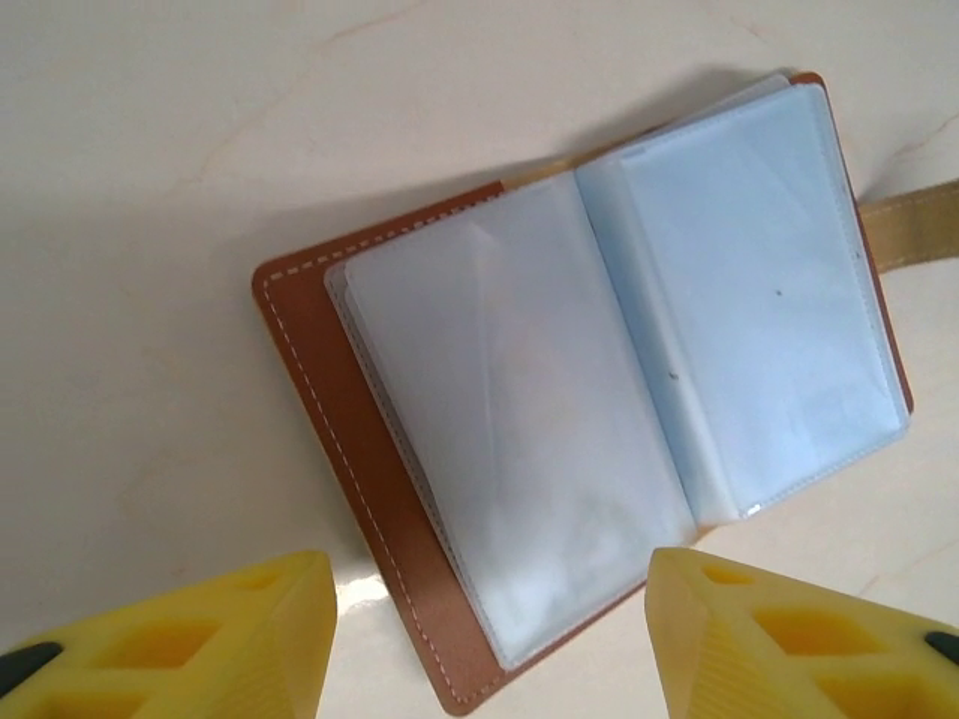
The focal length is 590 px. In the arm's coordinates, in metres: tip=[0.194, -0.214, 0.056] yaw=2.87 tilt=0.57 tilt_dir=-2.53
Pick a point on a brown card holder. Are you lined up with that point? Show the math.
Brown card holder: at (910, 228)
Going straight down, the gripper lands at: (435, 526)
Offset right in the image ≈ 0.141 m
Offset up in the image ≈ 0.069 m
Image right, in the arm's axes = (cos(yaw), sin(yaw)) = (cos(2.87), sin(2.87)) = (-0.963, 0.268)
Image up, in the arm's axes = (-sin(yaw), cos(yaw)) = (-0.268, -0.963)
Move = offset right × image right + offset up × image up = 0.141 × (-0.963, 0.268) + 0.069 × (-0.268, -0.963) = (-0.154, -0.029) m
Goal = tip + move = (0.194, -0.214) + (-0.154, -0.029) = (0.040, -0.243) m
Distance to move = √((-0.154)² + (-0.029)²) = 0.157 m
Lined up (within 0.02 m)? 0.157 ≥ 0.02, so no
